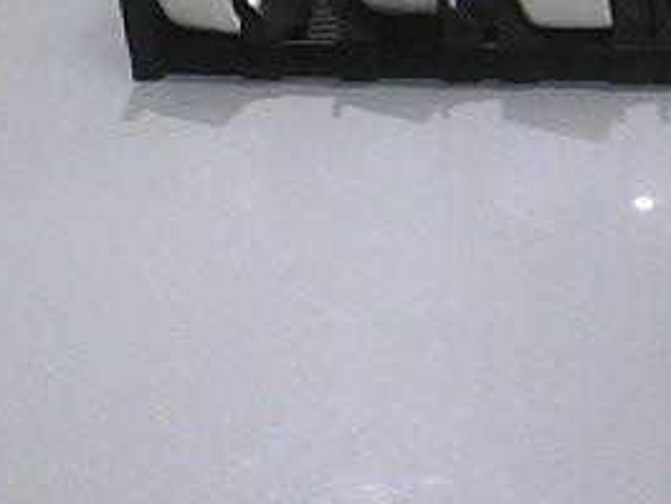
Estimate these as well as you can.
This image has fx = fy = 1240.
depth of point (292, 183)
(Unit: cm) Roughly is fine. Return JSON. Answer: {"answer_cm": 66}
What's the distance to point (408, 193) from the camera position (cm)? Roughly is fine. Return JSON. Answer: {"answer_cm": 65}
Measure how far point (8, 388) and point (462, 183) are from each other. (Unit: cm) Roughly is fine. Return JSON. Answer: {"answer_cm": 25}
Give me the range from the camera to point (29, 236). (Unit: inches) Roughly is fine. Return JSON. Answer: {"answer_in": 25}
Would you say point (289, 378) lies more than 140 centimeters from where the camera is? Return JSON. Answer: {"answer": false}
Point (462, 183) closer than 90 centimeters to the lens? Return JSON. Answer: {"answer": true}
